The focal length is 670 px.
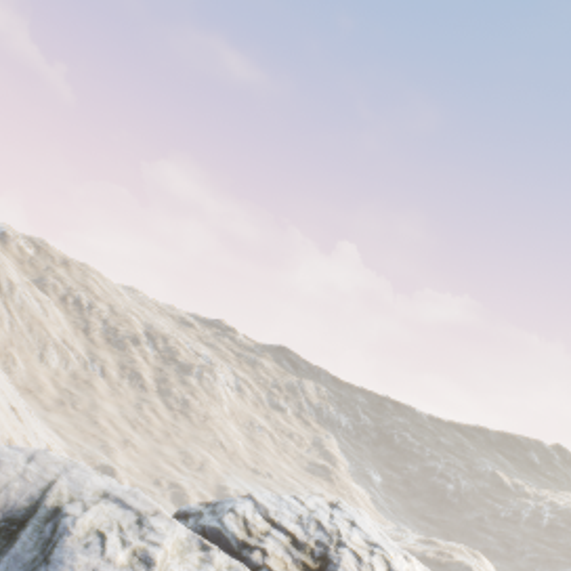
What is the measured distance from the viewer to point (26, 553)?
639 inches

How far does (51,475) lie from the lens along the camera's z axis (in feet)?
65.6

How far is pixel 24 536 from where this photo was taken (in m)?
16.8

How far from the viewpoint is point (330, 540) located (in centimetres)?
2573

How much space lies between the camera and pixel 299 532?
82.7ft

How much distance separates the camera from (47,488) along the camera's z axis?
19383mm

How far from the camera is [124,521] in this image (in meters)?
19.0

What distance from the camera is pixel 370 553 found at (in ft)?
85.4

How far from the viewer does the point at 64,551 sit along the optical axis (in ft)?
53.6
